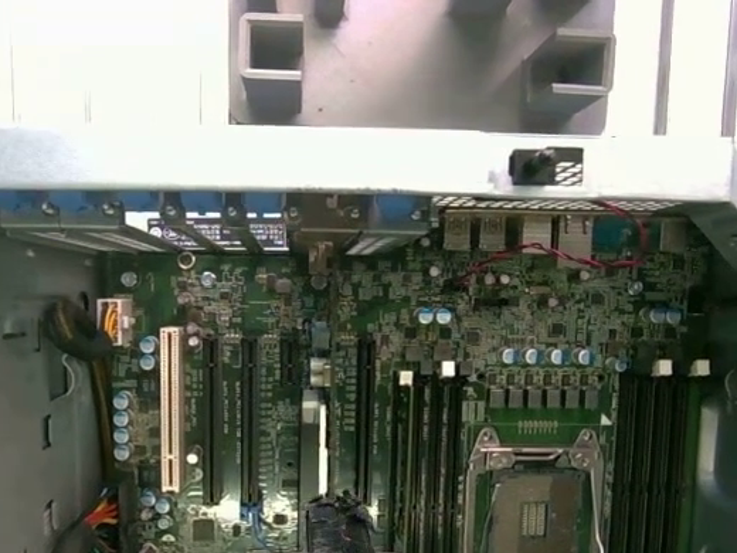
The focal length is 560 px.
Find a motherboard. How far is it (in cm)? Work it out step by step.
Position in the image: (427, 383)
Edge pixels: (112, 395), (621, 408)
Span in the image = √((621 − 112)² + (408 − 395)²) = 509 px
True span ≈ 27.5 cm
Distance from the camera = focal length × true span ÷ span in the image = 560 × 27.5 ÷ 509 = 30.3 cm
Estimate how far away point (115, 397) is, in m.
0.291
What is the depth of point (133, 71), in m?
0.306
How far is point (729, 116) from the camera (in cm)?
31.2
